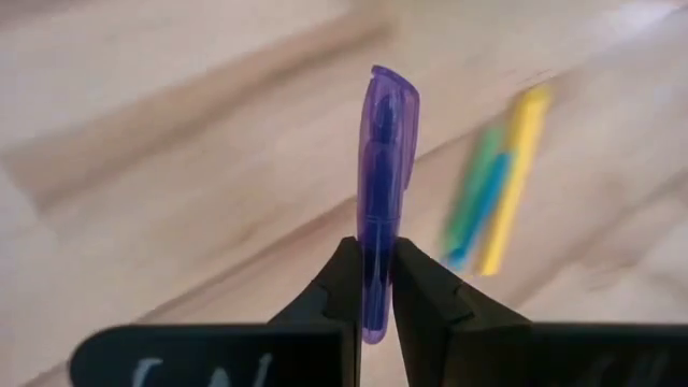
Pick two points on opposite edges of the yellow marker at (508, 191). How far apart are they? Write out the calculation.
True span ~ 13.6 cm
Endpoints: (487, 275), (536, 87)
Span in the image = sqrt((536 - 487)**2 + (275 - 87)**2) = 194 px
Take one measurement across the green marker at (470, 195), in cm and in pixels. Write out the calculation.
True span ~ 9.3 cm
Endpoints: (449, 253), (497, 126)
Span in the image = sqrt((497 - 449)**2 + (253 - 126)**2) = 136 px
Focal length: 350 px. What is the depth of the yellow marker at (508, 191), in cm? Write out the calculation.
Depth = focal length * true span / span in the image = 350 * 13.6 / 194 = 24.5 cm
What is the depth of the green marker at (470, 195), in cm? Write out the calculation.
Depth = focal length * true span / span in the image = 350 * 9.3 / 136 = 23.9 cm
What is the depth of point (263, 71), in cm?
18.0
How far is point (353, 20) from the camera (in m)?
0.195
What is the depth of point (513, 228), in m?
0.251
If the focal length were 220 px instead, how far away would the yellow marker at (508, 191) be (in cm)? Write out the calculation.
Depth = focal length * true span / span in the image = 220 * 13.6 / 194 = 15.4 cm
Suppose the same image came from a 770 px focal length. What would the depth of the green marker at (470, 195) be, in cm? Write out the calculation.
Depth = focal length * true span / span in the image = 770 * 9.3 / 136 = 52.7 cm
